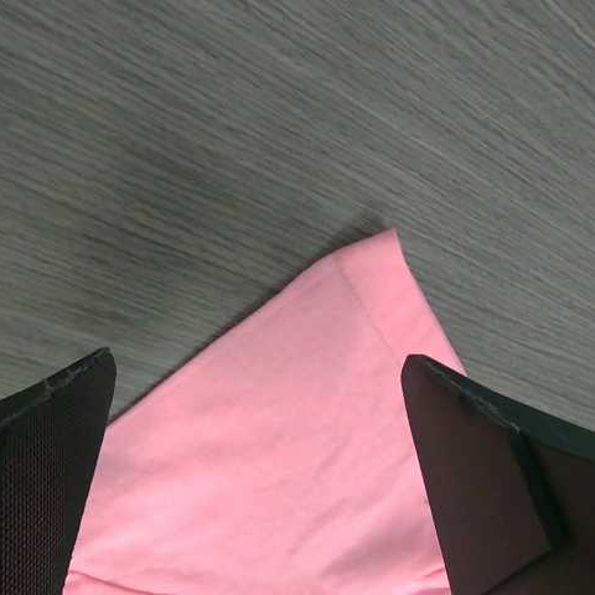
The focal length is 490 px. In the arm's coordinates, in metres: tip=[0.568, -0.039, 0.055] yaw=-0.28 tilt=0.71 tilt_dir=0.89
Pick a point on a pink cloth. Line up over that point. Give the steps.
Pink cloth: pixel (263, 476)
Going straight down, the gripper lands at: (234, 330)
Gap right in the picture ≈ 0.012 m
Gap up in the picture ≈ -0.065 m
Picture right, in the arm's axes = (cos(yaw), sin(yaw)) = (cos(-0.28), sin(-0.28)) = (0.961, -0.276)
Picture up, in the arm's axes = (-sin(yaw), cos(yaw)) = (0.276, 0.961)
Move = gap right · picture right + gap up · picture up = 0.012 · (0.961, -0.276) + (-0.065) · (0.276, 0.961) = (-0.006, -0.066) m
Goal = tip + move = (0.568, -0.039) + (-0.006, -0.066) = (0.562, -0.105) m
Length of the move = √((-0.006)² + (-0.066)²) = 0.066 m
Lined up already (within 0.02 m)? 0.066 ≥ 0.02, so no
